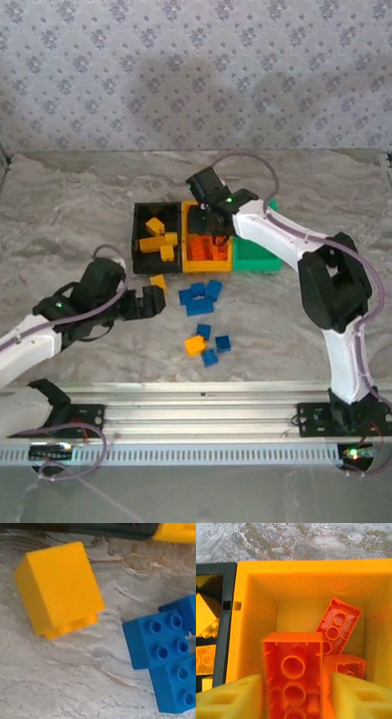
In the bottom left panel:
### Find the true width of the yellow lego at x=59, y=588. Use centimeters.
4.2 cm.

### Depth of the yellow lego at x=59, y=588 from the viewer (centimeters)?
16.5 cm.

